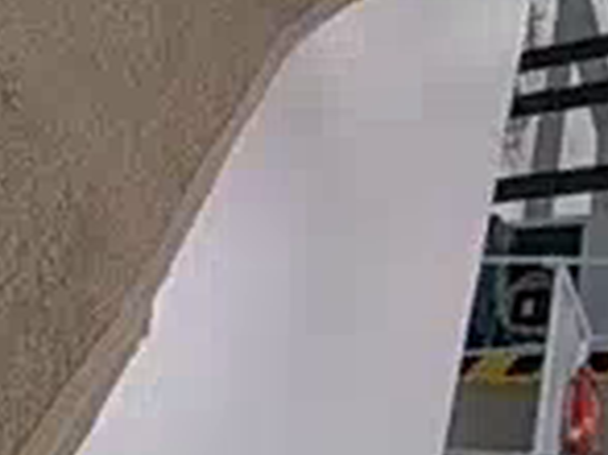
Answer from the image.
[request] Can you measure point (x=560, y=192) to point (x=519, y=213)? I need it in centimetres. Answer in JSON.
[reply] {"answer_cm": 86.6}
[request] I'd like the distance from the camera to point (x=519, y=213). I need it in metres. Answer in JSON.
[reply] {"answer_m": 3.018}
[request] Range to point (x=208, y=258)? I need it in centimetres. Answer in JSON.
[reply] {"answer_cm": 33.0}
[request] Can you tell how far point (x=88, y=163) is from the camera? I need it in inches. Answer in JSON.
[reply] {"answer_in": 10.2}
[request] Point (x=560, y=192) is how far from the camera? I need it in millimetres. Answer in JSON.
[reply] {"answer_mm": 2159}
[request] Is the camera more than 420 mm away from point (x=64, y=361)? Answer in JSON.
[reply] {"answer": false}
